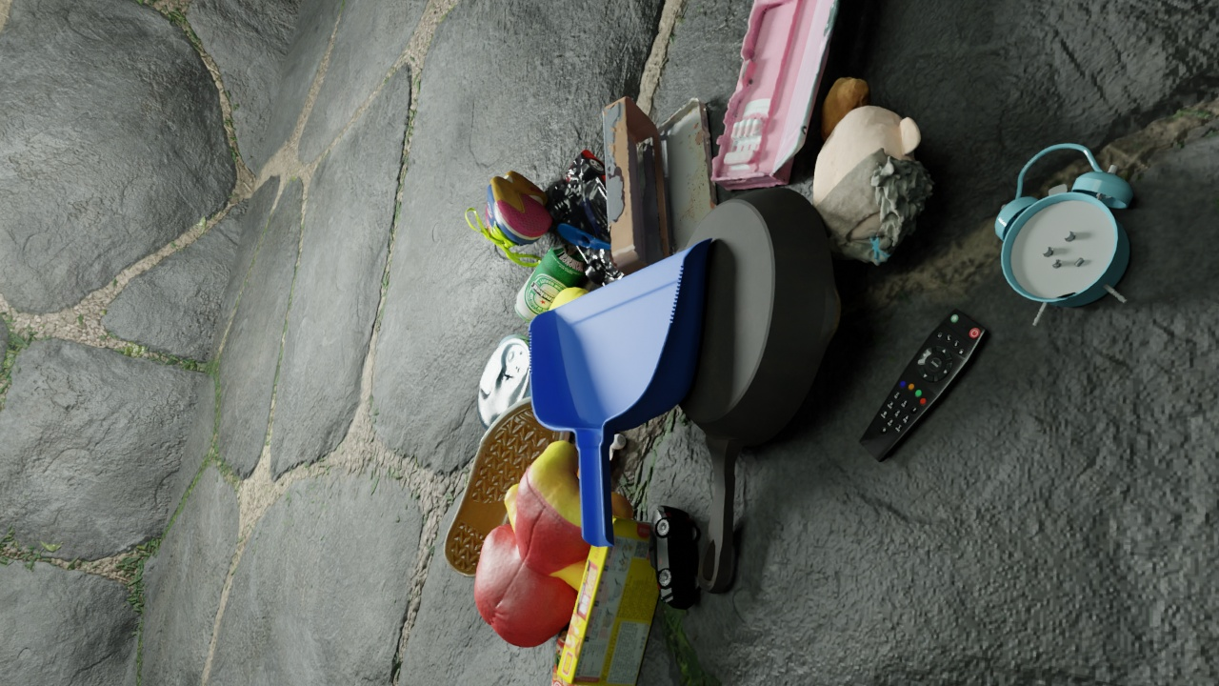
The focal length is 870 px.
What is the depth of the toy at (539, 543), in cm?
88.2
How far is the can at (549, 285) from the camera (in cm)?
106.8
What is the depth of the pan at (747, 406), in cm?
76.0
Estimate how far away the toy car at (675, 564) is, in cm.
78.8
